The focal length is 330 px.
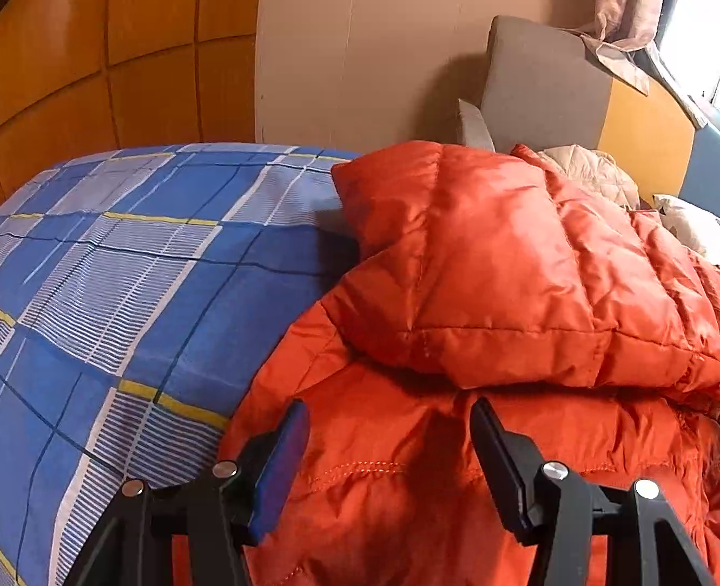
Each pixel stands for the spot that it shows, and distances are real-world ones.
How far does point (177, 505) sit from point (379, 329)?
9.6cm

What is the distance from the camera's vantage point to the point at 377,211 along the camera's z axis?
0.532ft

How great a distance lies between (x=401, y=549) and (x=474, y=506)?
0.098ft

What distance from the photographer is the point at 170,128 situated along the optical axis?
0.857 m

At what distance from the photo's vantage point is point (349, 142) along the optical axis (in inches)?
51.26

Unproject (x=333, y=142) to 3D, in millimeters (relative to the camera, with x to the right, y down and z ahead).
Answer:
(-121, -643, 1325)

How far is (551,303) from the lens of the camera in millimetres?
113

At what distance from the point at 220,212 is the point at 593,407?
29.7 cm

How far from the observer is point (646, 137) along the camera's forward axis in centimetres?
63.7

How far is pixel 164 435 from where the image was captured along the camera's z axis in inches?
5.13

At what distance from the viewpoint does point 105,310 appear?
181 millimetres

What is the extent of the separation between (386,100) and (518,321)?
1277mm

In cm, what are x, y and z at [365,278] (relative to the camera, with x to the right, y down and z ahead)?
(0.2, -0.6, 14.1)

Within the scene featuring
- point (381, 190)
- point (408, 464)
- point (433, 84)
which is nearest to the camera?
point (408, 464)

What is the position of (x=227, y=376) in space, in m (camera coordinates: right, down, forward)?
(-0.069, 0.042, 0.159)

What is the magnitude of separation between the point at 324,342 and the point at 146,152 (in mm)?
442

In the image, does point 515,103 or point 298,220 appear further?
point 515,103

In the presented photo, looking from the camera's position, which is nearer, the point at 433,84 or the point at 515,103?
the point at 515,103

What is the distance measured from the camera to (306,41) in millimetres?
1037

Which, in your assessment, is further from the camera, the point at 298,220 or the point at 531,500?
the point at 298,220

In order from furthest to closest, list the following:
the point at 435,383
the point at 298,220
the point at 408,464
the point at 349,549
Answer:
the point at 298,220 > the point at 435,383 > the point at 408,464 > the point at 349,549

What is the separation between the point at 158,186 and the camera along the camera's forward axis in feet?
0.990

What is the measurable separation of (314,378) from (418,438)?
1.97 inches
